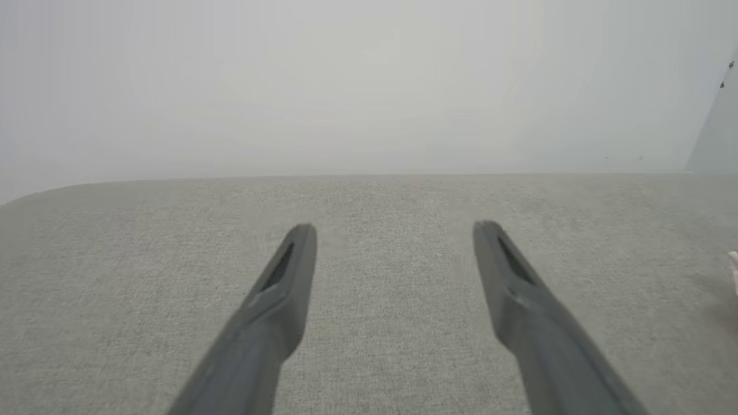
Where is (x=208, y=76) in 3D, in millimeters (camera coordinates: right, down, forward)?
(-215, -177, 535)

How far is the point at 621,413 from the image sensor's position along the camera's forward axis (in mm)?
58

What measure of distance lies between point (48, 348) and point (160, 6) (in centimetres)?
40.6

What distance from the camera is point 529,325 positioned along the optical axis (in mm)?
76

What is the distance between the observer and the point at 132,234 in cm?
36.4

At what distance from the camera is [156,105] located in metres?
0.549

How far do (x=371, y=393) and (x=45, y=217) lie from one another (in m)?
0.370

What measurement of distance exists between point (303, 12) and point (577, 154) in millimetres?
495

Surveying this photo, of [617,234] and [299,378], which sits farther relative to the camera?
[617,234]

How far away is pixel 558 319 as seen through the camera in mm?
73

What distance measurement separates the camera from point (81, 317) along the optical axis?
0.280 metres

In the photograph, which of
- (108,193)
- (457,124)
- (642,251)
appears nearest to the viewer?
(642,251)

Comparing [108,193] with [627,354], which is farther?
[108,193]

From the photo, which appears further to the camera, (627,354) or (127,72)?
(127,72)

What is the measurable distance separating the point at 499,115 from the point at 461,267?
0.378 meters

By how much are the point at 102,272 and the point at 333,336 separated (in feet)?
0.628

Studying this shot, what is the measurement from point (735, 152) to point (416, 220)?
28.24 inches

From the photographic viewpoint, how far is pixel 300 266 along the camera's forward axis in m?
0.090

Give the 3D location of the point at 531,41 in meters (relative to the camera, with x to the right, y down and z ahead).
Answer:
(0.235, -0.242, 0.548)

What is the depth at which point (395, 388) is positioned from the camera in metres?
0.227

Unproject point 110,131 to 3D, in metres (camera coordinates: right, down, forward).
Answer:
(-0.355, -0.106, 0.563)

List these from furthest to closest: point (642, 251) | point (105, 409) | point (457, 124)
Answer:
1. point (457, 124)
2. point (642, 251)
3. point (105, 409)

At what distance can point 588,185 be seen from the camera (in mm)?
435
